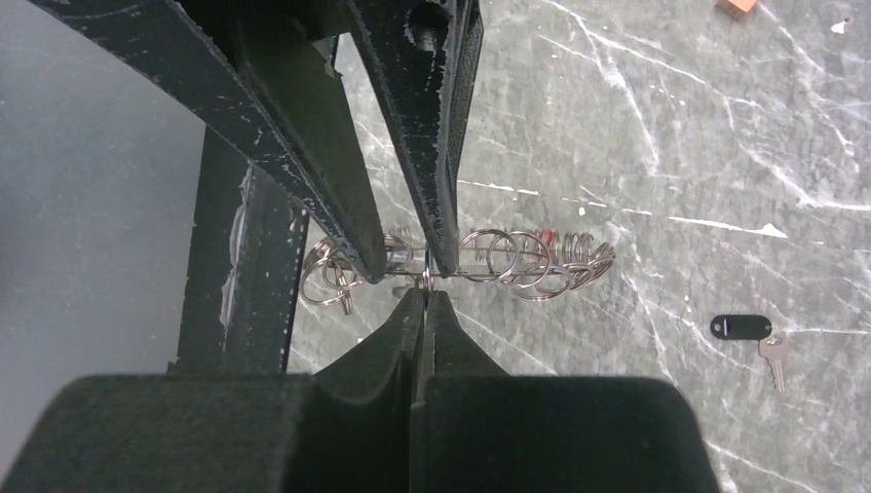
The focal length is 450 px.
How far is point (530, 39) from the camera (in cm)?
40.5
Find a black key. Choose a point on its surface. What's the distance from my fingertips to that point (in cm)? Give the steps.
Where the fingertips would meet: pixel (426, 300), depth ≈ 14.9 cm
Black key: pixel (733, 328), depth ≈ 39.2 cm
Ahead = object depth − fingertip depth = 39.2 − 14.9 = 24.3 cm
Right of the fingertips ≈ 26.3 cm
Down from the fingertips ≈ 5.6 cm
Total distance = √(ahead² + right² + down²) = √(24.3² + 26.3² + 5.6²) = 36.2 cm
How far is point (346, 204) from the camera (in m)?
0.12
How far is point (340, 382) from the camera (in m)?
0.07
